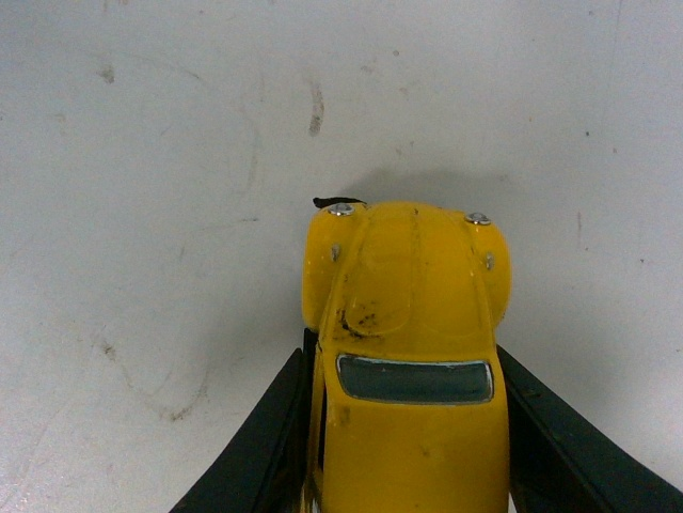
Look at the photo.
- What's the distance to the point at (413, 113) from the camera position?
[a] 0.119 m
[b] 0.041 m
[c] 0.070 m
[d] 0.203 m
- [a] 0.119 m
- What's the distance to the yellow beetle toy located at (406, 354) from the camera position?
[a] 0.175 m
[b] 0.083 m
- [b] 0.083 m
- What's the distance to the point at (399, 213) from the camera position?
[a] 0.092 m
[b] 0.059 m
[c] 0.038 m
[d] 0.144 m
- [a] 0.092 m
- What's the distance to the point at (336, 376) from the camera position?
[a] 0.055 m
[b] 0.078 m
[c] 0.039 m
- [b] 0.078 m
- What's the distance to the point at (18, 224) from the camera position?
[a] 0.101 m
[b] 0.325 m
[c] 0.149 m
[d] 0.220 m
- [a] 0.101 m
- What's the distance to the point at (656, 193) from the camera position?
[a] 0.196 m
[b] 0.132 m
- [b] 0.132 m
